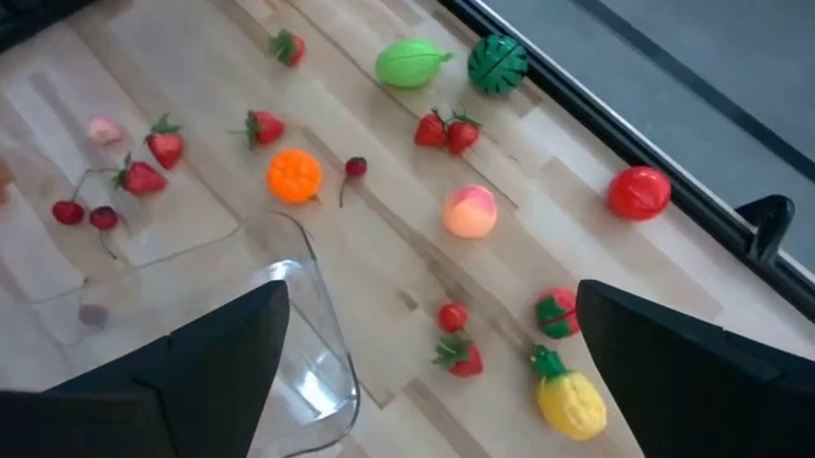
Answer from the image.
### quick check: the red strawberry at x=287, y=45 left or right of the tool tip
Left

### remaining fingertip advance to the yellow toy pineapple? In cm, please.
16.8 cm

### Which direction, left or right, aligns the end effector with the round red toy fruit at x=641, y=185?
Right

### Estimate the distance from the camera to the red strawberry at x=287, y=45. In cm, please.
44.6 cm

### In end-effector terms, how much left/right and up/down until the tool tip points at the yellow toy pineapple? In cm, please.
Right by 12.2 cm and down by 19.3 cm

### Which direction along the image's vertical axis must the gripper shift to point at the red strawberry at x=287, y=45?
Up

